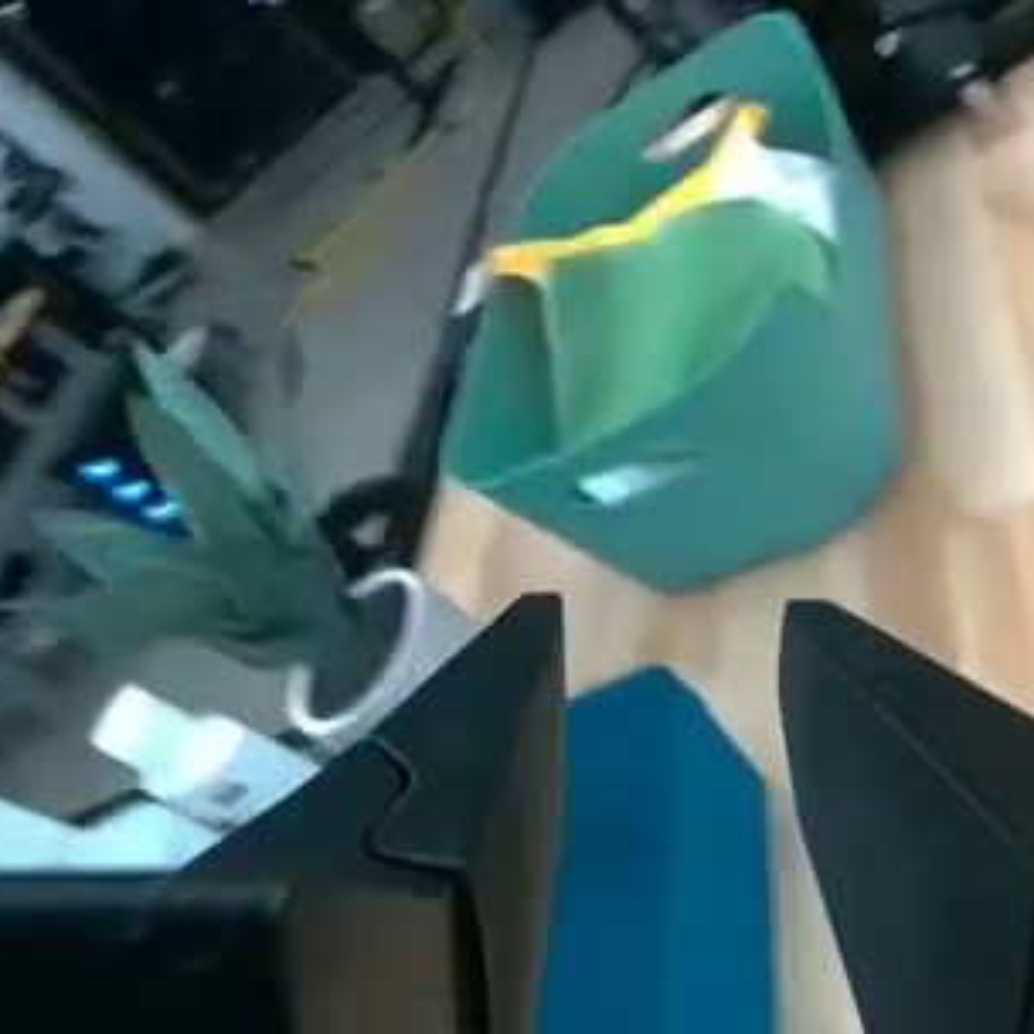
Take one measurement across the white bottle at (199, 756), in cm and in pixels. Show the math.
Real size ~ 3.8 cm
Endpoints: (175, 808), (219, 716)
Size in pixels = sqrt((219 - 175)**2 + (808 - 716)**2) = 102 px
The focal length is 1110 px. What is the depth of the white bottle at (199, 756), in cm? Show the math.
Depth = focal length * real size / size in pixels = 1110 * 3.8 / 102 = 41.4 cm
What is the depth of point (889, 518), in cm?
47.1
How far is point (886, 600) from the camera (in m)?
0.446
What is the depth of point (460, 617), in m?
0.567
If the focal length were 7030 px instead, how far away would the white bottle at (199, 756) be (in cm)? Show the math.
Depth = focal length * real size / size in pixels = 7030 * 3.8 / 102 = 261.9 cm
